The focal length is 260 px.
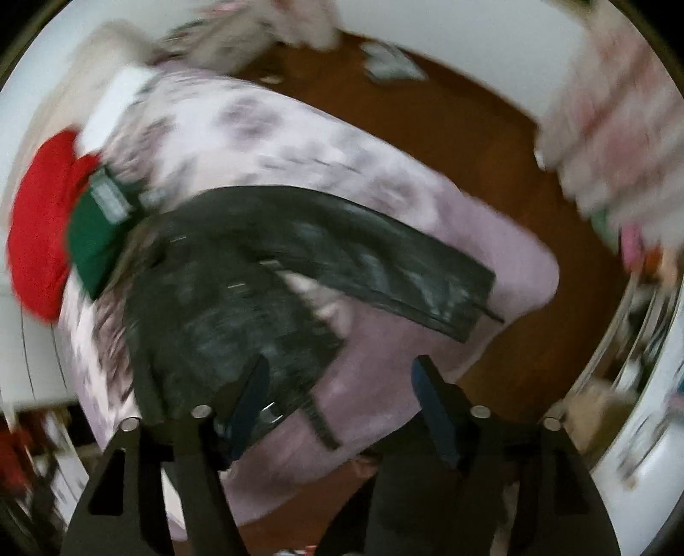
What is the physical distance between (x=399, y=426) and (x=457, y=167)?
86.1 cm

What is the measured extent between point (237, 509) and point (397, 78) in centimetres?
162.3

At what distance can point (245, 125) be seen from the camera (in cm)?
51.3

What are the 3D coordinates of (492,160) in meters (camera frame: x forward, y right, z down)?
(0.788, 0.562, -0.492)

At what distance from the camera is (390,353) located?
1.357 feet

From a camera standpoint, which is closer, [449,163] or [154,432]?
[154,432]

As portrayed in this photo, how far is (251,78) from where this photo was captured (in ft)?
3.697

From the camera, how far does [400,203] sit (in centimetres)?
40.1

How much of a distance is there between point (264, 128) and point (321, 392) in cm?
55.6

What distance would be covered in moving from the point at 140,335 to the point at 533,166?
138.9 cm

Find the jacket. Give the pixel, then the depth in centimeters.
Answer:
(257, 291), 45.6 centimeters

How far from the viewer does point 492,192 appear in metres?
0.784

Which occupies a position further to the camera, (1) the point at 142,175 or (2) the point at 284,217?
(1) the point at 142,175

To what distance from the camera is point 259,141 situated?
495 millimetres

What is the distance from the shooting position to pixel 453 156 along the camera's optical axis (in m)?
0.830

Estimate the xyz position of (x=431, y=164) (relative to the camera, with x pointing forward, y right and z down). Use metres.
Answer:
(0.851, 0.329, -0.463)

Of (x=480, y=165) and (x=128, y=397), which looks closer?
(x=128, y=397)

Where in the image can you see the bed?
(505, 265)

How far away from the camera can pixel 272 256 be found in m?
0.457
